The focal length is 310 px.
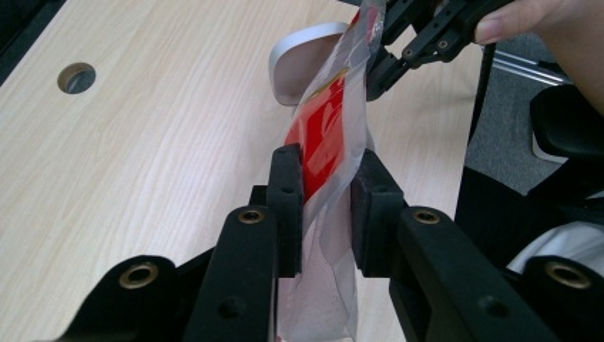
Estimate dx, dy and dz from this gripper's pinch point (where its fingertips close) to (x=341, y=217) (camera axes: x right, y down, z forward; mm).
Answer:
(7, 19, -13)

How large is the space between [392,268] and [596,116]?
1.348 feet

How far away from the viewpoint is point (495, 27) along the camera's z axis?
8.12 inches

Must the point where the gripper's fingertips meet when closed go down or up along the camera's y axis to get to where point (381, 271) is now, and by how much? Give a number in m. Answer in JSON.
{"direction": "down", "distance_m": 0.034}

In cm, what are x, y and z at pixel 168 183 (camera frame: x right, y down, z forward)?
(-15.8, 1.4, 36.7)

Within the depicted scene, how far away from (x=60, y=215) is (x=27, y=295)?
86mm

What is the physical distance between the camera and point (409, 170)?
1.249 ft

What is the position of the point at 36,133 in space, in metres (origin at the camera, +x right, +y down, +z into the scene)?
(-0.331, -0.047, 0.383)

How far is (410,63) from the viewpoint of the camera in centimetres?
22.0

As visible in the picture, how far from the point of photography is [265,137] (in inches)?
15.33

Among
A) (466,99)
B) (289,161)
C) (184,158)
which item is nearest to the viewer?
(289,161)

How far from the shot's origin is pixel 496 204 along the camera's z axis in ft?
1.45

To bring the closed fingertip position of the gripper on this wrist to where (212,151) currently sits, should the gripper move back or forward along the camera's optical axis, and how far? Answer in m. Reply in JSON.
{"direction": "forward", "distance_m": 0.274}

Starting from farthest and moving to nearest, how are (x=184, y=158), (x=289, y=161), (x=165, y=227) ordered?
(x=184, y=158)
(x=165, y=227)
(x=289, y=161)

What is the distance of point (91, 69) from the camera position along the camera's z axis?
0.42 m

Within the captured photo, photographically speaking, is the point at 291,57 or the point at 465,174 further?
the point at 465,174

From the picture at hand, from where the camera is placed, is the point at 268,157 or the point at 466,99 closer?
the point at 268,157

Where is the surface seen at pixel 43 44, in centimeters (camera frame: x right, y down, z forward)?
(-35.6, -17.4, 42.4)

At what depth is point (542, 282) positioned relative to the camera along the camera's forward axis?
60mm

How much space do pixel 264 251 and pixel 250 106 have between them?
0.36 meters

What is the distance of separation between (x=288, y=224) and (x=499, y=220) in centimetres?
44.9

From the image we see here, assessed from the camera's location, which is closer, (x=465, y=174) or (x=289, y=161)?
(x=289, y=161)

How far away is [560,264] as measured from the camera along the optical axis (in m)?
0.07

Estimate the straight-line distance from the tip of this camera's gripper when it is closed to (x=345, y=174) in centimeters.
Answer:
2.1

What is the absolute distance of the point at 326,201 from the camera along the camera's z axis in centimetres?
9.0

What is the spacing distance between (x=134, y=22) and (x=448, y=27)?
426 mm

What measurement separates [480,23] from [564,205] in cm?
37.8
